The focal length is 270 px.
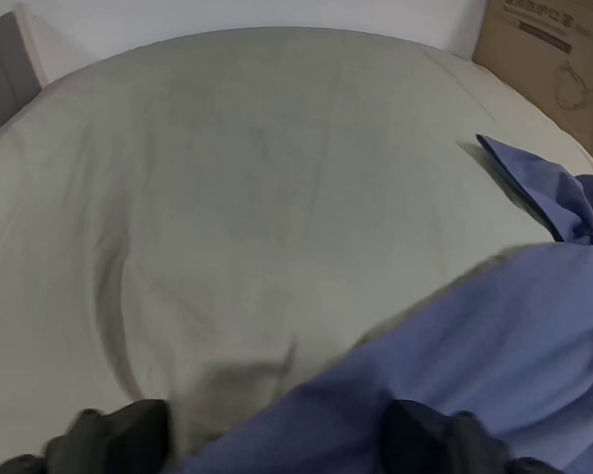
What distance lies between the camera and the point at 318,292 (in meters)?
0.115

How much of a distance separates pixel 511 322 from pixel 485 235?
0.057 m

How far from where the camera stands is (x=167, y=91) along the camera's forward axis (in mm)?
279

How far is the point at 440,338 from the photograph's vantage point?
0.340 feet

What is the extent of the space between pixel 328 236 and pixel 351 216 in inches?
0.78

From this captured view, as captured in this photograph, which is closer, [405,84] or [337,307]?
[337,307]

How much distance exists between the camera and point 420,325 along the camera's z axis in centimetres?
10.5

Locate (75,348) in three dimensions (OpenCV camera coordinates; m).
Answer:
(-0.101, 0.047, 0.090)

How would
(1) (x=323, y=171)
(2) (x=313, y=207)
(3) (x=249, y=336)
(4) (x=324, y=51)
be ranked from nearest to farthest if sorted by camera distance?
(3) (x=249, y=336), (2) (x=313, y=207), (1) (x=323, y=171), (4) (x=324, y=51)

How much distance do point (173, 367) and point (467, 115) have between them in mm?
369

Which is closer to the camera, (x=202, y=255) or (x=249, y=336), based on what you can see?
(x=249, y=336)

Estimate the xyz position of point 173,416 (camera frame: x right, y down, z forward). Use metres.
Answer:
(-0.045, 0.065, 0.079)

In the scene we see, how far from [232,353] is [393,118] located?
236mm

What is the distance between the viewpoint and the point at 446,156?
198 millimetres

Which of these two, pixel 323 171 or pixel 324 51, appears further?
pixel 324 51

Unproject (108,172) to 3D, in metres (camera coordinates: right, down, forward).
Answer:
(-0.139, -0.054, 0.172)

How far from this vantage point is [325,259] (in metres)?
0.126

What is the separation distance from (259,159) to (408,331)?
13.4cm

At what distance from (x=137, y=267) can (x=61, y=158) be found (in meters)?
0.195

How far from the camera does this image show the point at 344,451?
81 millimetres

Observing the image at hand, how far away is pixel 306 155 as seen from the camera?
180mm

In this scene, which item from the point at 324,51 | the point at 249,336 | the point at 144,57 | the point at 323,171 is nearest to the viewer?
the point at 249,336

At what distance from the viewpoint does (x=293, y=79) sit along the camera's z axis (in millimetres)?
289
